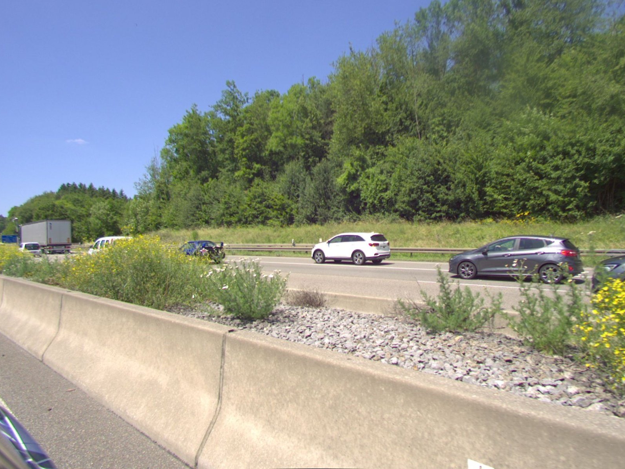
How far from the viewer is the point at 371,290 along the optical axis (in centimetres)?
1087

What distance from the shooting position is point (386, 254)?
1916cm

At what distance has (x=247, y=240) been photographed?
40111 millimetres

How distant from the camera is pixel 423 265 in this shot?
2019 cm

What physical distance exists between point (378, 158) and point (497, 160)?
11.9 metres

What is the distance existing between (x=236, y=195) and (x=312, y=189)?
1196 cm

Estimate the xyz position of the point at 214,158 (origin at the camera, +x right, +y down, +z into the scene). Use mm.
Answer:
(-16725, -12612, 66643)

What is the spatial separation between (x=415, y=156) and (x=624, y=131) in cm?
1363

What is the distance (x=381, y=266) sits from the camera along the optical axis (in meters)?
19.9

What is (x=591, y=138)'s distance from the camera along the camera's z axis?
23384mm

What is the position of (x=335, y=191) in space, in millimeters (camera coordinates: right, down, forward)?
(2253, -4047, 37639)

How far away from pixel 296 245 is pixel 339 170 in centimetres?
1192

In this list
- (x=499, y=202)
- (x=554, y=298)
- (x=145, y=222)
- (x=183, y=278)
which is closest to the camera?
(x=183, y=278)

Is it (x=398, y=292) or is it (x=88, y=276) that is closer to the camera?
(x=88, y=276)

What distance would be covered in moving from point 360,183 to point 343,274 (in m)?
19.4

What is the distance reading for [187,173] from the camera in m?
61.0

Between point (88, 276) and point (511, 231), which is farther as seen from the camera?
point (511, 231)

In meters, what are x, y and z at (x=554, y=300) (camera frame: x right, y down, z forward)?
(5.33, 1.41, 8.47)

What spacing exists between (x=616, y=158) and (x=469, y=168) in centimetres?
915

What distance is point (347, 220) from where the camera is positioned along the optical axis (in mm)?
35432

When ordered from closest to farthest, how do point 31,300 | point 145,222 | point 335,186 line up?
point 31,300 → point 335,186 → point 145,222

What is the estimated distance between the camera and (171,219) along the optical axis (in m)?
56.9

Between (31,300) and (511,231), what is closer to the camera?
(31,300)
